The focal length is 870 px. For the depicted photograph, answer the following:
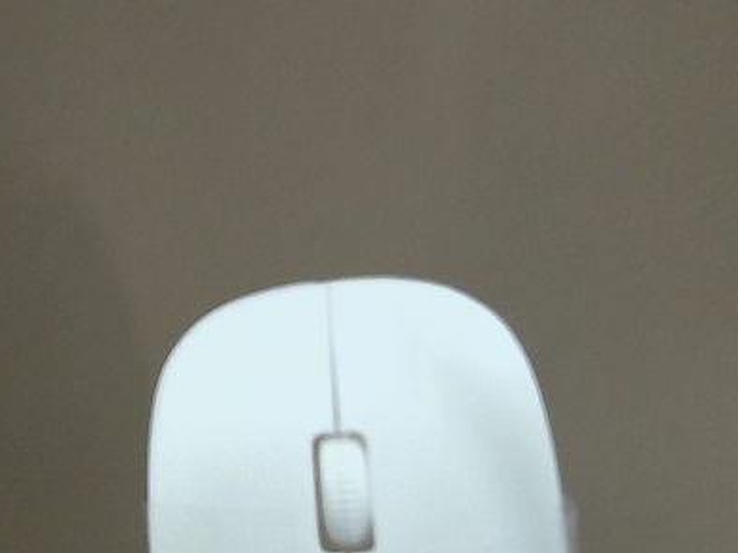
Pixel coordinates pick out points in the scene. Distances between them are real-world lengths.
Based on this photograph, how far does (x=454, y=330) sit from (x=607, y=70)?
15.6cm

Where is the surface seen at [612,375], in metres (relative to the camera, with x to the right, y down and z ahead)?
(0.069, 0.028, 0.253)

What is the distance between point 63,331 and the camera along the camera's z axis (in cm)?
21.9

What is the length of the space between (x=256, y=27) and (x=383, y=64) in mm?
36

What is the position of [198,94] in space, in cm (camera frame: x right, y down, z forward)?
(-4.5, -4.8, 23.3)

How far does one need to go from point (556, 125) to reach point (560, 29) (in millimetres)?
27

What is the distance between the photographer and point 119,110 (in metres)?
0.227

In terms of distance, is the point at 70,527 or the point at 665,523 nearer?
the point at 70,527

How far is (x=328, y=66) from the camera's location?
242 mm

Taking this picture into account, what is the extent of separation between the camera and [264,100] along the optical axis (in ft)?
0.778

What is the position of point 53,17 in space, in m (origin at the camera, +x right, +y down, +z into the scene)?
(-0.081, -0.066, 0.225)

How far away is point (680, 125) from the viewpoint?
0.267 meters

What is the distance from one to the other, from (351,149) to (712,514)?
0.147 metres

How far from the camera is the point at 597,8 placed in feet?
0.859

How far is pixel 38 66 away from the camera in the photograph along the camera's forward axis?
22.3cm

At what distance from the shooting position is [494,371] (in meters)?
0.131

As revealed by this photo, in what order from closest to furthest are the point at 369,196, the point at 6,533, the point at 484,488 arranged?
the point at 484,488 → the point at 6,533 → the point at 369,196

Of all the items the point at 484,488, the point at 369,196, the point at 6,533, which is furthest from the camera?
the point at 369,196

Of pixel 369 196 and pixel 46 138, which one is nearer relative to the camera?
pixel 46 138

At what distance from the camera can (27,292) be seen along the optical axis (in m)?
0.217

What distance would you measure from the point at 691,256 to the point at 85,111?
17.5cm

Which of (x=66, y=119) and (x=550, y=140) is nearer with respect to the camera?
(x=66, y=119)

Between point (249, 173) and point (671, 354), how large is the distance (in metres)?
0.131
